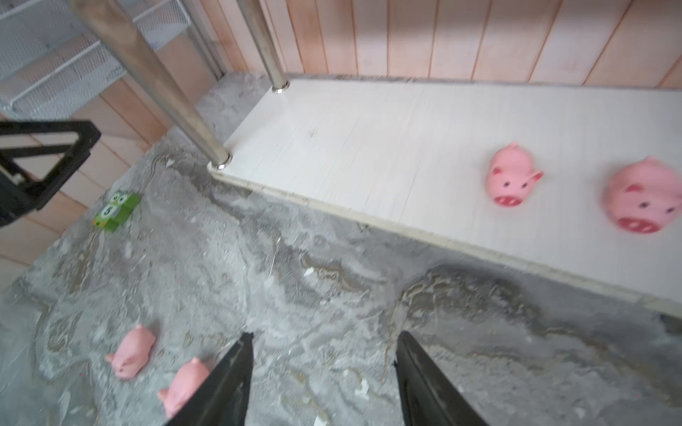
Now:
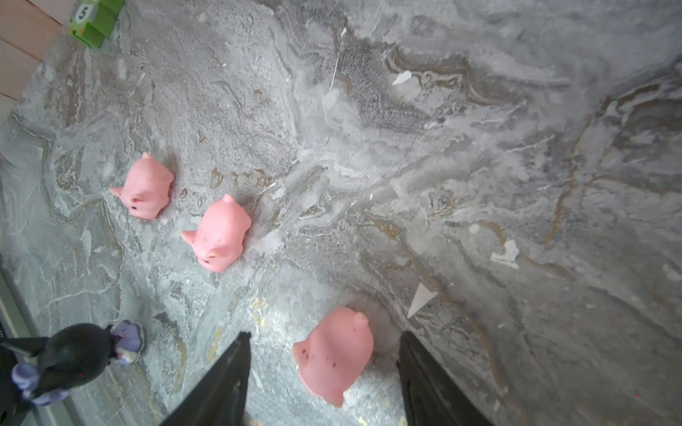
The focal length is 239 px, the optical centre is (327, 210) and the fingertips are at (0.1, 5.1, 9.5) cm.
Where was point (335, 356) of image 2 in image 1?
out of view
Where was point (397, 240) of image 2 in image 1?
[304, 384]
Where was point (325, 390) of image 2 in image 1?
out of view
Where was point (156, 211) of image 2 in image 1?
[137, 370]
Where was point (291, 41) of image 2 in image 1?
[248, 242]
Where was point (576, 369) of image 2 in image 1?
out of view
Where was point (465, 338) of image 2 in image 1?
out of view
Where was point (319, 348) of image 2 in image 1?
out of view
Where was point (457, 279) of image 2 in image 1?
[337, 410]
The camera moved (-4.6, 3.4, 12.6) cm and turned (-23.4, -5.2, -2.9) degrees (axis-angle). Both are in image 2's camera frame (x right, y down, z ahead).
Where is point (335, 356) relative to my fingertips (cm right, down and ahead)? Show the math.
Same point in image 1: out of view, so can't triangulate
Estimated depth ≈ 11.7 cm
Right of the camera ≈ 0.4 cm
Down from the camera ≈ 6.7 cm
From the fingertips = (right, down, depth) - fingertips = (0.4, 6.7, 11.7) - (0.1, 5.1, 9.5) = (0.3, 1.6, 2.2) cm
Between the fingers? no
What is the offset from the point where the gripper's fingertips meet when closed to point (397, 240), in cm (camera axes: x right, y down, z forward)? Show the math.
Same point in image 1: (304, 384)
Lens distortion: small
Without the rotation = (304, 384) rotated by (23.4, 5.2, 2.9) degrees = (323, 263)
Shift in x = 323 - 397 = -74 px
Pixels from centre = 323 - 327 = -4 px
Depth = (focal length · move right - pixels from centre · move ahead) / shift = (239 · (-4.6) - (-4) · 12.6) / (-74) = (-1099.4 - (-50.4)) / (-74) = -1049 / (-74) = 14.2 cm
Right of the camera = (x - centre x) · depth / focal length = (397 - 327) · 14.2 / 239 = 4.2 cm
Down from the camera = (y - centre y) · depth / focal length = (240 - 210) · 14.2 / 239 = 1.8 cm
From the fingertips = (right, down, depth) - fingertips = (4.2, 1.8, 14.2) - (0.1, 5.1, 9.5) = (4.1, -3.3, 4.7) cm
Between the fingers? no
